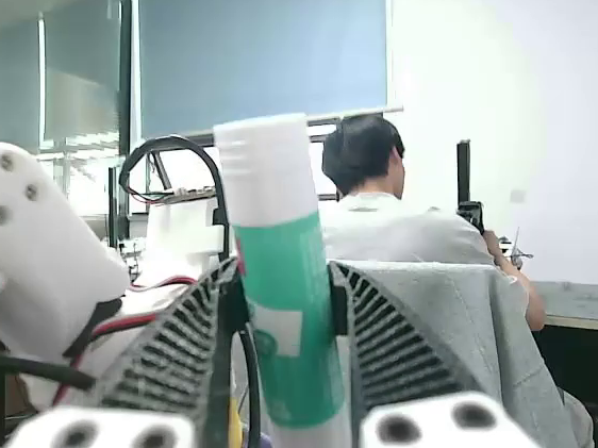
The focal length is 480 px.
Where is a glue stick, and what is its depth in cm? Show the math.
Pixel: (272, 200)
Endpoints: (245, 291), (328, 279)
Apparent size = sqrt((328 - 245)^2 + (291 - 279)^2) = 84 px
True size: about 2.1 cm
Depth = focal length * true size / apparent size = 480 * 2.1 / 84 = 12.0 cm
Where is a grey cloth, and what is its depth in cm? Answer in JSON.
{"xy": [466, 303], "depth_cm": 62.6}
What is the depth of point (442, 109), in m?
2.097
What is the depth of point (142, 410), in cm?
7.9
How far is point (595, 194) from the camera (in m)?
1.751
